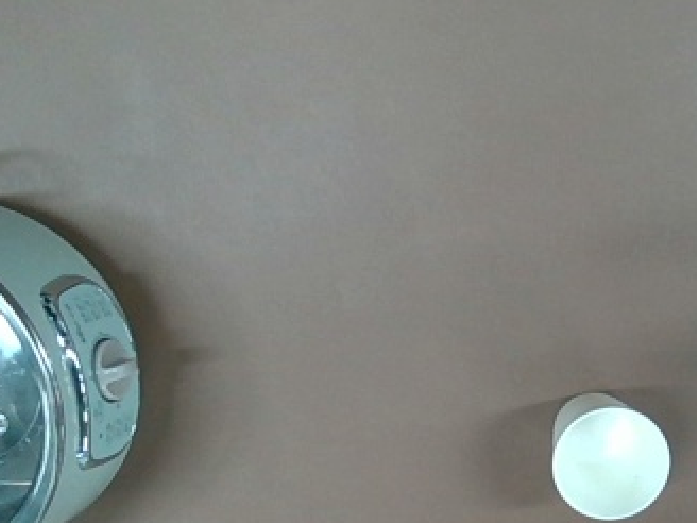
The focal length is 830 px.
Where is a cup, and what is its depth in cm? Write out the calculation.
Location: (613, 456)
Endpoints: (553, 457), (668, 457)
Apparent size = 668 - 553 = 115 px
Real size ≈ 7.3 cm
Distance from the camera = focal length · real size / apparent size = 830 · 7.3 / 115 = 52.7 cm
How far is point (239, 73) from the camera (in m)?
0.571
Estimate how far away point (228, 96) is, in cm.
57.4
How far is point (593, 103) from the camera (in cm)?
57.7
